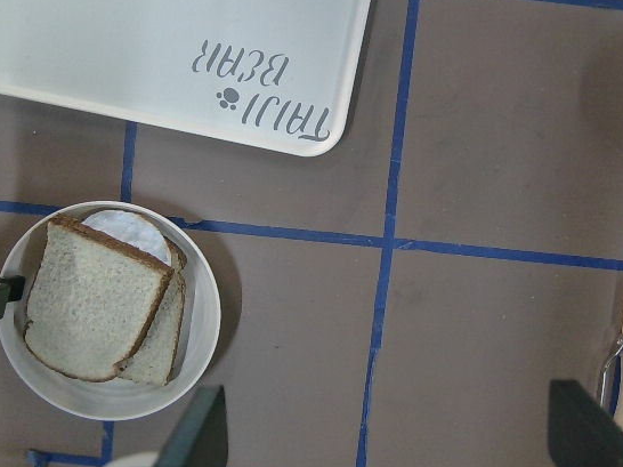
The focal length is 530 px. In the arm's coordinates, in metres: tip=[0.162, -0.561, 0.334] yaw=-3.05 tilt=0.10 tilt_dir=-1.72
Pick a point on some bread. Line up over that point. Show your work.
Bread: at (97, 291)
Where the gripper would land: (351, 259)
Gap right in the image ≈ -0.217 m
Gap up in the image ≈ -0.017 m
Image right, in the arm's axes = (cos(yaw), sin(yaw)) = (cos(-3.05), sin(-3.05)) = (-0.996, -0.091)
Image up, in the arm's axes = (-sin(yaw), cos(yaw)) = (0.091, -0.996)
Move = gap right × image right + gap up × image up = -0.217 × (-0.996, -0.091) + (-0.017) × (0.091, -0.996) = (0.215, 0.037) m
New position = tip + move = (0.162, -0.561) + (0.215, 0.037) = (0.377, -0.524) m
Length of the move = √(0.215² + 0.037²) = 0.218 m
Lined up before the move (within 0.02 m)? 0.218 ≥ 0.02, so no
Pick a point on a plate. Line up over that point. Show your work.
Plate: at (115, 400)
Where the gripper would land: (351, 259)
Gap right in the image ≈ -0.222 m
Gap up in the image ≈ -0.125 m
Image right, in the arm's axes = (cos(yaw), sin(yaw)) = (cos(-3.05), sin(-3.05)) = (-0.996, -0.091)
Image up, in the arm's axes = (-sin(yaw), cos(yaw)) = (0.091, -0.996)
Move = gap right × image right + gap up × image up = -0.222 × (-0.996, -0.091) + (-0.125) × (0.091, -0.996) = (0.210, 0.145) m
New position = tip + move = (0.162, -0.561) + (0.210, 0.145) = (0.372, -0.416) m
Length of the move = √(0.210² + 0.145²) = 0.255 m
Lined up before the move (within 0.02 m)? 0.255 ≥ 0.02, so no
